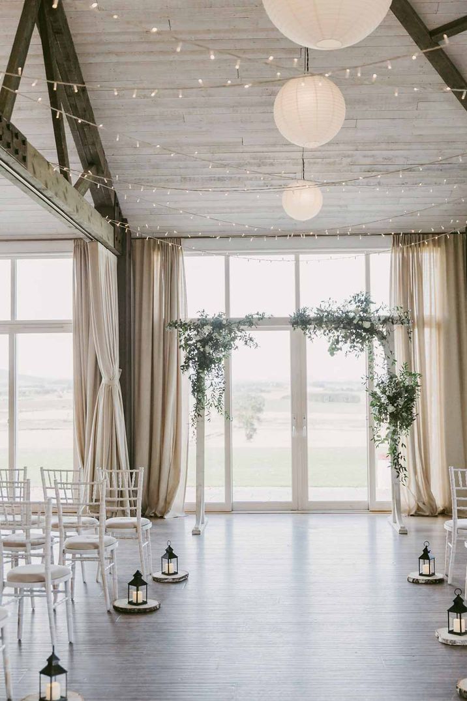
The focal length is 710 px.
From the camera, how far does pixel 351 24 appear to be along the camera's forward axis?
9.49 feet

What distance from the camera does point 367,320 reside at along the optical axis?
7.89m

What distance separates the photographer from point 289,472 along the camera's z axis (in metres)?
9.19

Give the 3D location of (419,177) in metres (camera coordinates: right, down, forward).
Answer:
(2.11, -1.97, 8.11)

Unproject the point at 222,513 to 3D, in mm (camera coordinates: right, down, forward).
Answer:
(-138, 2085, 9133)

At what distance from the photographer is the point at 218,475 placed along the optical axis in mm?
9234

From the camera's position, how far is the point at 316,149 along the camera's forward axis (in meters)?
7.70

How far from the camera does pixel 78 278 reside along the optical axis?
903 cm

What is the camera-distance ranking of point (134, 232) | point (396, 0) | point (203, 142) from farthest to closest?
point (134, 232)
point (203, 142)
point (396, 0)

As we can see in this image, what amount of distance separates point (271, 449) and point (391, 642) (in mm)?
4781

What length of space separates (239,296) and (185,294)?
0.72m

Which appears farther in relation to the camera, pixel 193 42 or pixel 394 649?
pixel 193 42

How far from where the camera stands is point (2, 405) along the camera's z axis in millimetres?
9383

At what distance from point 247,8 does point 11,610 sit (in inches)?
207

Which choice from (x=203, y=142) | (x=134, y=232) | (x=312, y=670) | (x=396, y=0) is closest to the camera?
(x=312, y=670)

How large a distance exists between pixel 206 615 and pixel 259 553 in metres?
1.89

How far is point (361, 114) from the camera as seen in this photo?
23.6ft

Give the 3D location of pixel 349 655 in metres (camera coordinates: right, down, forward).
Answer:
(0.70, 1.84, 4.31)

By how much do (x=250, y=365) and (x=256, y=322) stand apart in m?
0.59

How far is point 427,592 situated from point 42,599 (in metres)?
3.03

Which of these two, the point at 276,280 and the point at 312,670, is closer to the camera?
the point at 312,670

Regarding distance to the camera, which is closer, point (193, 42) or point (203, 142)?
point (193, 42)

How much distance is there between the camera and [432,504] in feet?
28.6
